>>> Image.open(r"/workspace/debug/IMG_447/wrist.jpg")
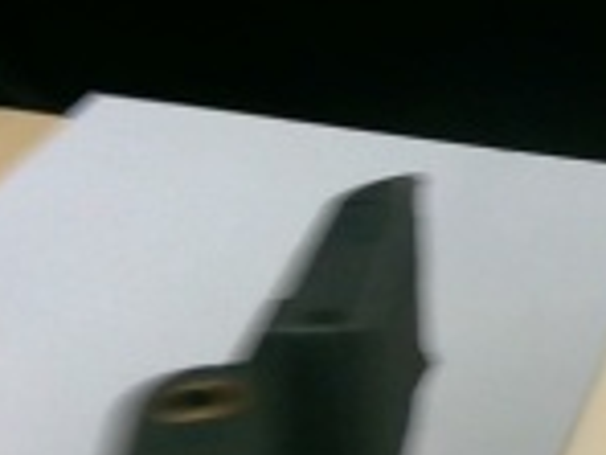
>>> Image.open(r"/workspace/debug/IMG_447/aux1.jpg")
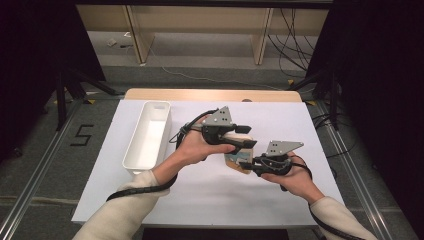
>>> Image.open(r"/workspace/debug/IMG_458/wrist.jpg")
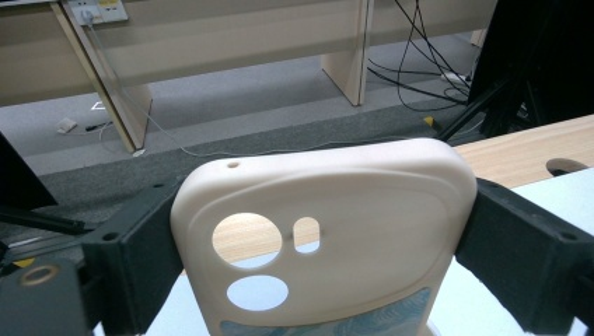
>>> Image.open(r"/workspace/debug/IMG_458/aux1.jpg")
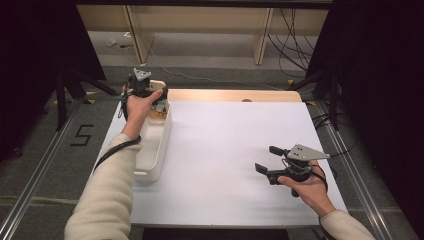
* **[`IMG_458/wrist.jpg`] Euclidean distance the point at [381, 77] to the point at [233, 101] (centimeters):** 95.9
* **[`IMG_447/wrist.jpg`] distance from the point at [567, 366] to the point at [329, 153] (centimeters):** 18.8
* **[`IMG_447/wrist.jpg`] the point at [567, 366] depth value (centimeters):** 34.5
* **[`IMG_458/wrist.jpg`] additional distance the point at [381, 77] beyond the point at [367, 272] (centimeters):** 186.7
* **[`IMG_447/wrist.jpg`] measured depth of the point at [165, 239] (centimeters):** 44.7
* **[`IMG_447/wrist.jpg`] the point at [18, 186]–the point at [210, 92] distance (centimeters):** 80.3
